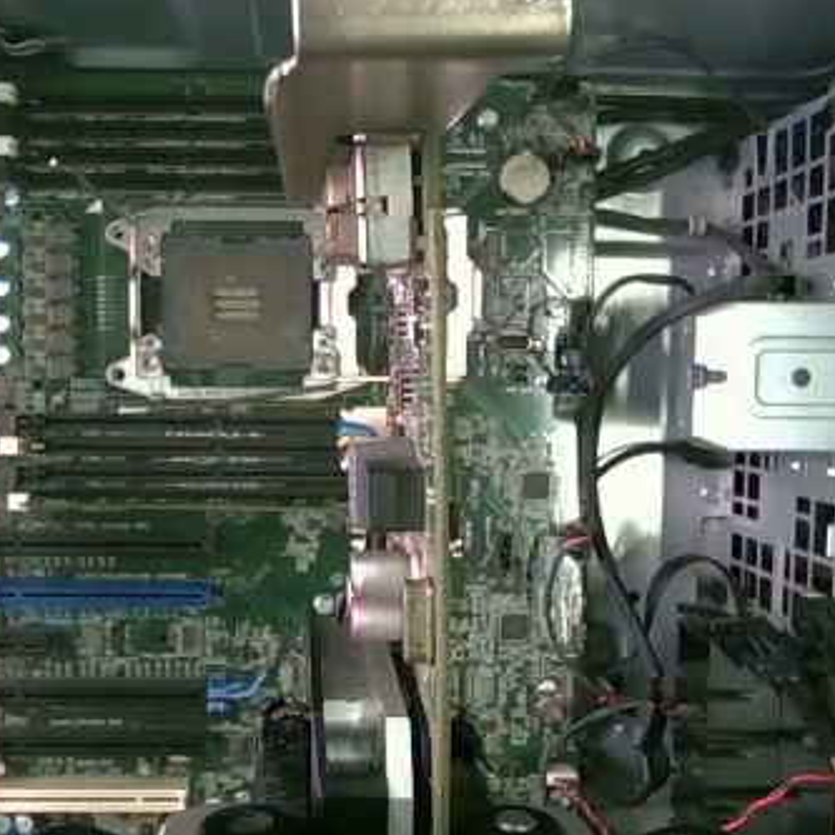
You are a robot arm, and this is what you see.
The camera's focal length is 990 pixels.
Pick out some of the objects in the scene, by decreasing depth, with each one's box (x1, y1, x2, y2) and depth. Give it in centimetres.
- black RAM slot: [18, 466, 344, 504], 39.7 cm
- black RAM slot: [15, 409, 336, 454], 39.6 cm
- black RAM slot: [20, 449, 341, 484], 39.4 cm
- CPU socket: [105, 206, 359, 399], 39.1 cm
- black RAM slot: [15, 163, 283, 201], 38.6 cm
- black RAM slot: [20, 95, 268, 130], 38.6 cm
- black RAM slot: [20, 138, 276, 176], 38.6 cm

